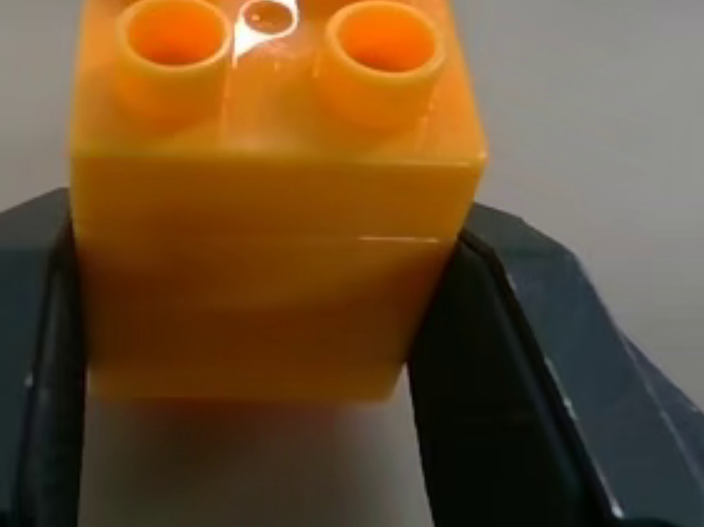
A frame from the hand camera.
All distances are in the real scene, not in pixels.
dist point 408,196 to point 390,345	2.2 cm
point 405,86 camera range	7.4 cm
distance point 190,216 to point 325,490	2.9 cm
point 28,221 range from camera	8.4 cm
